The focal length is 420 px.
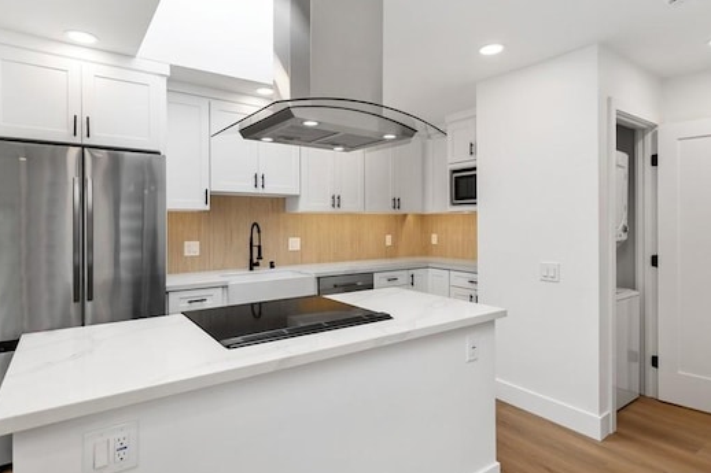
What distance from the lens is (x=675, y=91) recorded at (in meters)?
3.37

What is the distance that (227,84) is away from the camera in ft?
10.5

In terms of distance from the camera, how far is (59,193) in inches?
90.7

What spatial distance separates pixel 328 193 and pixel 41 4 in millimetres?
2554

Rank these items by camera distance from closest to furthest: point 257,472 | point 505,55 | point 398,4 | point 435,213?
point 257,472 → point 398,4 → point 505,55 → point 435,213

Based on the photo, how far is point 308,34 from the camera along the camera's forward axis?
5.27 feet

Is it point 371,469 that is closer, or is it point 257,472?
point 257,472

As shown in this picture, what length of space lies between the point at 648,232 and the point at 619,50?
147 centimetres

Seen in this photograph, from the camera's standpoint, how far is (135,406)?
1.17 meters

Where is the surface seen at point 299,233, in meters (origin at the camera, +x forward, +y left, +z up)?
(4.21, 0.57, 0.03)

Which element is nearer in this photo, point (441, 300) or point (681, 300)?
point (441, 300)

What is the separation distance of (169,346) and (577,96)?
2772mm

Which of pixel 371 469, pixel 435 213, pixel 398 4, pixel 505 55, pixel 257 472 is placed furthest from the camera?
pixel 435 213

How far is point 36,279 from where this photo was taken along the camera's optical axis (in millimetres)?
2251

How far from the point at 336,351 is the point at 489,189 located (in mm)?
2310

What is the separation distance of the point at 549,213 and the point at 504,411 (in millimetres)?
1464

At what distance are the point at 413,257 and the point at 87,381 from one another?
439 cm

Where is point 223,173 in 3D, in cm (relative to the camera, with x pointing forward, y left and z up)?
(335, 108, 51)

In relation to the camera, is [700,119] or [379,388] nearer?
[379,388]

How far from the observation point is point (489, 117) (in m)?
3.33

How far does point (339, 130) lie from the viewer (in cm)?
169

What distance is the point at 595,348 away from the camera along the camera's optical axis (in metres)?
2.74

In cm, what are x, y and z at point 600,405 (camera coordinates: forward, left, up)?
(276, -153, -106)
